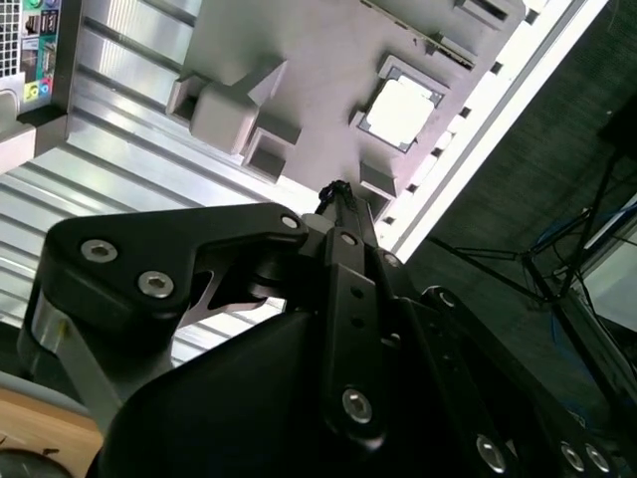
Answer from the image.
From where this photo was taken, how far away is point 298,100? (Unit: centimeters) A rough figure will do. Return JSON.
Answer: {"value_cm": 33}
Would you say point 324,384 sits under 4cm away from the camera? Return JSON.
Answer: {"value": false}
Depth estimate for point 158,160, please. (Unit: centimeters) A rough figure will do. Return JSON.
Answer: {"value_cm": 38}
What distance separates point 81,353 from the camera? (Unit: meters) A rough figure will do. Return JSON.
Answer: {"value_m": 0.07}
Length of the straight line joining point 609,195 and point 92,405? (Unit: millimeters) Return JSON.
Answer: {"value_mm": 1482}
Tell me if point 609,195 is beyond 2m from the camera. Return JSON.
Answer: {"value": false}
